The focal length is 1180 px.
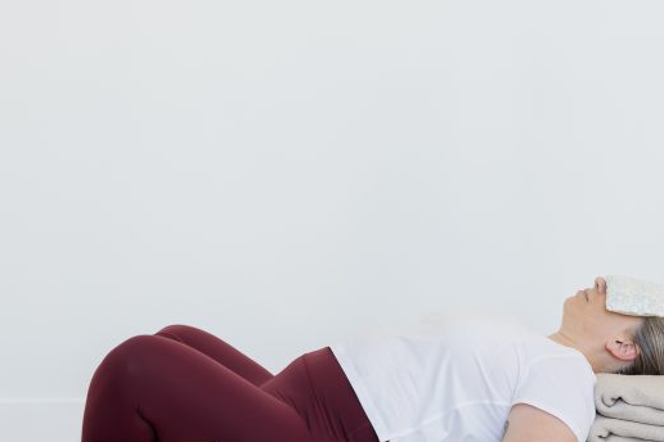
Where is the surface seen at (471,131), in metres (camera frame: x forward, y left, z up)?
(3.77, -0.44, 0.28)

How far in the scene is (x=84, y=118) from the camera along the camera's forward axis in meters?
3.73

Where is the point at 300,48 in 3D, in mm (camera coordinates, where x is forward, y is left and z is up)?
(3758, 101, 547)

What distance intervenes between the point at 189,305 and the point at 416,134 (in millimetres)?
901

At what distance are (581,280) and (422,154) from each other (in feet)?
2.11

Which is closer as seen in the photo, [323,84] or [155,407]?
[155,407]

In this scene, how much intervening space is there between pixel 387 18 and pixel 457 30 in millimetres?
224

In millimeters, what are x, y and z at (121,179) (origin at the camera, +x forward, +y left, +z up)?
(3723, 668, 132)

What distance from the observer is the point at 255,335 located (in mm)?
3719

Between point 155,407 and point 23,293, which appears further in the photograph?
point 23,293

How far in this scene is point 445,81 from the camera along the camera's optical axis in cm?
378

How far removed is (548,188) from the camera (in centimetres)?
379

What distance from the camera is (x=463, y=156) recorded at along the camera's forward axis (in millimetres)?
3766

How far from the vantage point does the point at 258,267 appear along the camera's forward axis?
3724 millimetres

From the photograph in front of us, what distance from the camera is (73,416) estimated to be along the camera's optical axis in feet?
12.0

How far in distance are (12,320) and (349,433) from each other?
164 centimetres

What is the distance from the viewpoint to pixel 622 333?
2.59 meters

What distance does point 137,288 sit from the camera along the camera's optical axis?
3.71 meters

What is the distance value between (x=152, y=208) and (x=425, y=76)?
96 cm

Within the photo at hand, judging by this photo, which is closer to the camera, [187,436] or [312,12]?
[187,436]

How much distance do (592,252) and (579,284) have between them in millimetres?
113
